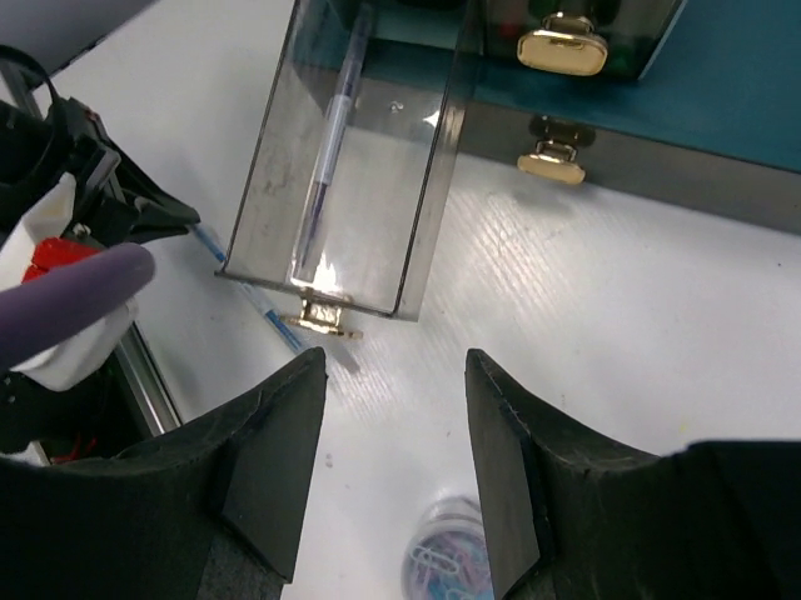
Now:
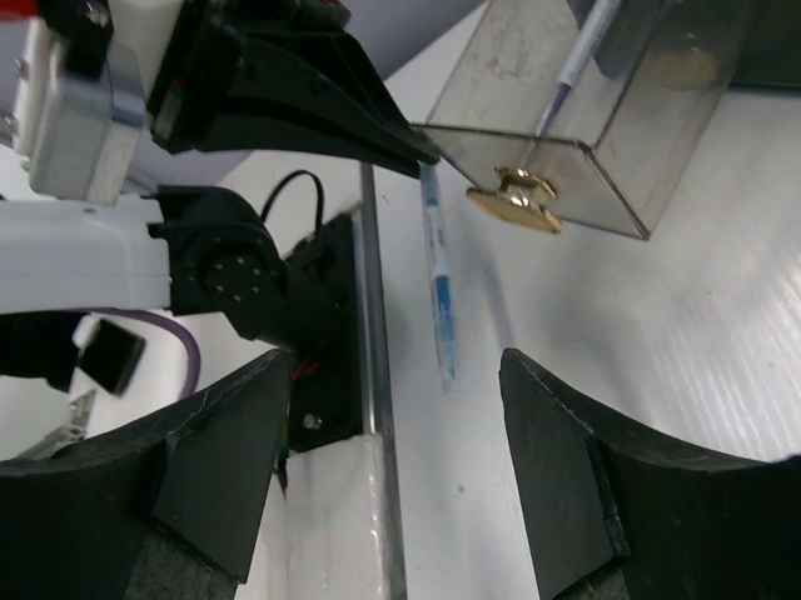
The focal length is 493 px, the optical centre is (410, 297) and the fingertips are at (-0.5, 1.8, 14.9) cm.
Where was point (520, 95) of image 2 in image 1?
[288, 199]
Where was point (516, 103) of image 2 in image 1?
[286, 206]
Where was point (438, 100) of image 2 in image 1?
[232, 237]
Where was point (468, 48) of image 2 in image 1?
[248, 186]
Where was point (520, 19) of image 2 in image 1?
[281, 142]
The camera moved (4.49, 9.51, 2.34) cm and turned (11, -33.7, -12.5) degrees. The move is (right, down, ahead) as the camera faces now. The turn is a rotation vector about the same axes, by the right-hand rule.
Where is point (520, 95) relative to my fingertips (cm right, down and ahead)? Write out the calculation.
In image 1: (288, 199)
Lens distortion: small
Without the rotation = (288, 199) rotated by (-11, 33.7, 12.5) degrees = (600, 304)
Parallax in y = 304 - 95 = 209 px
Pixels from centre = 304 - 297 = 7 px
Depth = (focal length * move down - pixels from centre * move ahead) / parallax = (493 * 9.51 - 7 * 2.34) / 209 = (4688.43 - 16.38) / 209 = 4672.05 / 209 = 22.4 cm
Right of the camera = (x - centre x) * depth / focal length = (520 - 410) * 22.4 / 493 = 5.0 cm
Down from the camera = (y - centre y) * depth / focal length = (95 - 297) * 22.4 / 493 = -9.2 cm
Offset = (right, down, depth) - fingertips = (5.0, -9.2, 22.4) - (-0.5, 1.8, 14.9) = (5.5, -11.0, 7.5) cm
Between the fingers? no
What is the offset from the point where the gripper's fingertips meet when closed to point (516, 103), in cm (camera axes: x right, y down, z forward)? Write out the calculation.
In image 1: (286, 206)
Lens distortion: small
Without the rotation = (286, 206) rotated by (-11, 33.7, 12.5) degrees = (596, 310)
Parallax in y = 310 - 103 = 207 px
Pixels from centre = 310 - 297 = 13 px
Depth = (focal length * move down - pixels from centre * move ahead) / parallax = (493 * 9.51 - 13 * 2.34) / 207 = (4688.43 - 30.42) / 207 = 4658.01 / 207 = 22.5 cm
Right of the camera = (x - centre x) * depth / focal length = (516 - 410) * 22.5 / 493 = 4.8 cm
Down from the camera = (y - centre y) * depth / focal length = (103 - 297) * 22.5 / 493 = -8.9 cm
Offset = (right, down, depth) - fingertips = (4.8, -8.9, 22.5) - (-0.5, 1.8, 14.9) = (5.3, -10.7, 7.6) cm
Between the fingers? no
